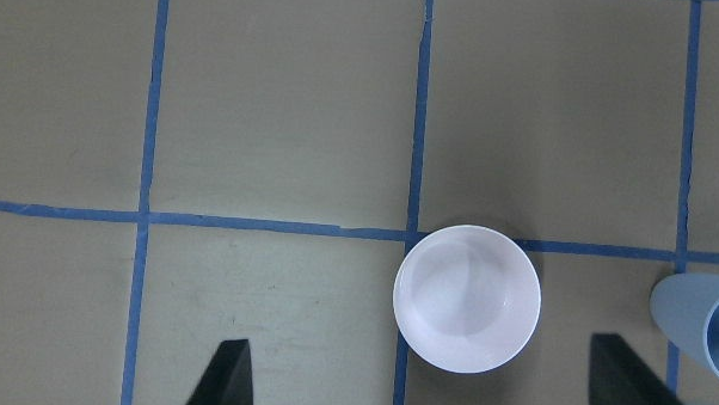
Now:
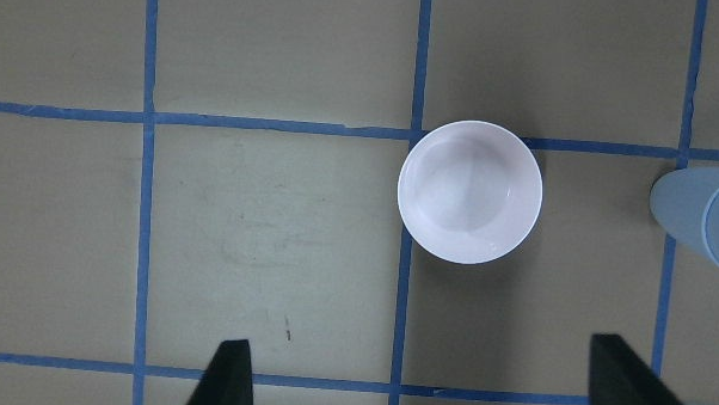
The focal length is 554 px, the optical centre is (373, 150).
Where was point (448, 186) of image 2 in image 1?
[445, 289]
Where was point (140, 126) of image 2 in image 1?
[134, 225]
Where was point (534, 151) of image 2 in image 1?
[531, 254]
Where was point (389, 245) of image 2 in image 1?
[385, 350]
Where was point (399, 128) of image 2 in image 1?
[395, 229]
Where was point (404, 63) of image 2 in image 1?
[400, 165]
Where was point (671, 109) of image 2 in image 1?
[666, 212]
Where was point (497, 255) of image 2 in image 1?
[494, 364]
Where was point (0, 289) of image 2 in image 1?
out of view
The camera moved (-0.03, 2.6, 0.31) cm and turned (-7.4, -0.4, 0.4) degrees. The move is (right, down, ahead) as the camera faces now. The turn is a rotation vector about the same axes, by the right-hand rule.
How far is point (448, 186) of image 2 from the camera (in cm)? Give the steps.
In image 1: (445, 289)
Lens distortion: small
Without the rotation = (445, 289) rotated by (7.4, 0.4, -0.4) degrees = (448, 215)
Shift in y = 215 - 186 = 29 px
Pixels from centre = 215 - 150 = 65 px
Depth = (focal length * move down - pixels from centre * move ahead) / shift = (554 * 2.6 - 65 * 0.31) / 29 = (1440.4 - 20.15) / 29 = 1420.25 / 29 = 49.0 cm
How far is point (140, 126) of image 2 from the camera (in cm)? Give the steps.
In image 1: (134, 225)
Lens distortion: small
Without the rotation = (134, 225) rotated by (7.4, 0.4, -0.4) degrees = (141, 155)
Shift in y = 155 - 126 = 29 px
Pixels from centre = 155 - 150 = 5 px
Depth = (focal length * move down - pixels from centre * move ahead) / shift = (554 * 2.6 - 5 * 0.31) / 29 = (1440.4 - 1.55) / 29 = 1438.85 / 29 = 49.6 cm
